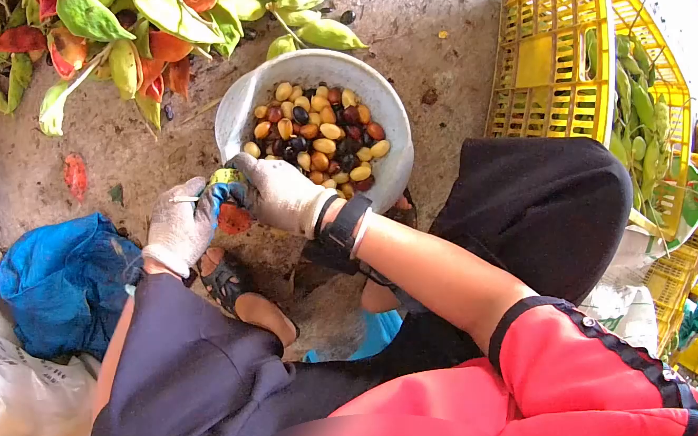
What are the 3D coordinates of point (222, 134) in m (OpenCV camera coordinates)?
(-0.173, -0.115, 0.412)

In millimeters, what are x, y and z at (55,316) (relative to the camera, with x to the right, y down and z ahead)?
(-515, 202, 386)

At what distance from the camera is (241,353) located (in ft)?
0.85

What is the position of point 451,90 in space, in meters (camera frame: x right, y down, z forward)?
(0.206, -0.238, 0.572)

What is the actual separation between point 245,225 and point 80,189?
33.8cm

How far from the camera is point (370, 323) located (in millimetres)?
618

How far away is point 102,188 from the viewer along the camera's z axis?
1.460ft

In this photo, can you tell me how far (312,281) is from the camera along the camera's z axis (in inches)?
23.06

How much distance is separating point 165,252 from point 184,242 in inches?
0.94

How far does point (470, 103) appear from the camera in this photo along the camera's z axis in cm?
58.7

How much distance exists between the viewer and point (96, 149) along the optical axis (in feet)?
1.38

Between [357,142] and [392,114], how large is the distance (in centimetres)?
7.3

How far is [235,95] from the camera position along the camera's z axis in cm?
40.1

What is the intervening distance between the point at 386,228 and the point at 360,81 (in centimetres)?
26.1

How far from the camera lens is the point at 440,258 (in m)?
0.32

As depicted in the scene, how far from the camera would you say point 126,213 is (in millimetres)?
477
